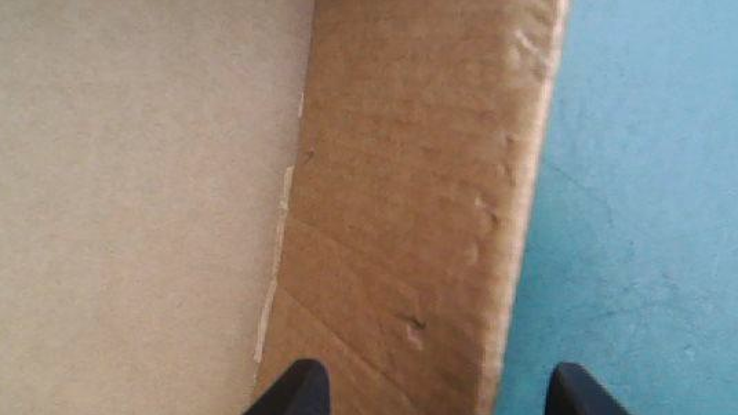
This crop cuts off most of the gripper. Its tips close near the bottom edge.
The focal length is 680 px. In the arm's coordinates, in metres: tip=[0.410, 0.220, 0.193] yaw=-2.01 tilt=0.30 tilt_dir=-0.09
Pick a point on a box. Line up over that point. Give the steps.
Box: pixel (214, 215)
Going straight down, the gripper lands at: (439, 401)
Gap right in the picture ≈ -0.083 m
Gap up in the picture ≈ 0.028 m
Picture right, in the arm's axes = (cos(yaw), sin(yaw)) = (cos(-2.01), sin(-2.01)) = (-0.425, -0.905)
Picture up, in the arm's axes = (-sin(yaw), cos(yaw)) = (0.905, -0.425)
Move = gap right · picture right + gap up · picture up = -0.083 · (-0.425, -0.905) + 0.028 · (0.905, -0.425) = (0.061, 0.063) m
New position = tip + move = (0.410, 0.220) + (0.061, 0.063) = (0.471, 0.283) m
Length of the move = √(0.061² + 0.063²) = 0.088 m
Lined up before moving (within 0.02 m)? 0.088 ≥ 0.02, so no
